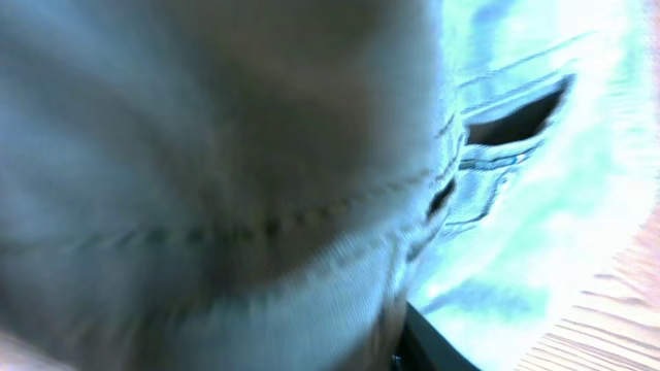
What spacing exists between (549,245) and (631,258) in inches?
2.89

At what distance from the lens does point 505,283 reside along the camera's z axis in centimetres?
26.6

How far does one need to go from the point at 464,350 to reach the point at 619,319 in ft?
0.466

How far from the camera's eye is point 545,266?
26.8 cm

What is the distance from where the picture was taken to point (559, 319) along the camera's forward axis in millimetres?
275

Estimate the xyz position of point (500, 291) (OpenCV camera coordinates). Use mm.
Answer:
(135, 83, 265)

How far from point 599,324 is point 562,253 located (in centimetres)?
7.7

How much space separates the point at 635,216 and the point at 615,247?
29 millimetres

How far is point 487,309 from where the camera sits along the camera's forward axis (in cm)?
26.5

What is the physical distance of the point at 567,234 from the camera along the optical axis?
10.48 inches

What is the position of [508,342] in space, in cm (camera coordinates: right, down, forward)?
(14.6, 12.8, 27.2)

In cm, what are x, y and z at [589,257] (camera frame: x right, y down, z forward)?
(21.2, 5.8, 27.2)

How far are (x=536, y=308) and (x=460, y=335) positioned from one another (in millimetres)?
70

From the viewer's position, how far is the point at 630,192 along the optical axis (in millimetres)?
267

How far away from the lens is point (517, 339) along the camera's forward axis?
27.4cm

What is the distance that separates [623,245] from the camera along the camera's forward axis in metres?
0.271

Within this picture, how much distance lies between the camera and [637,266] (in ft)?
0.903

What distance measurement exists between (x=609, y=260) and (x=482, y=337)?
123 millimetres
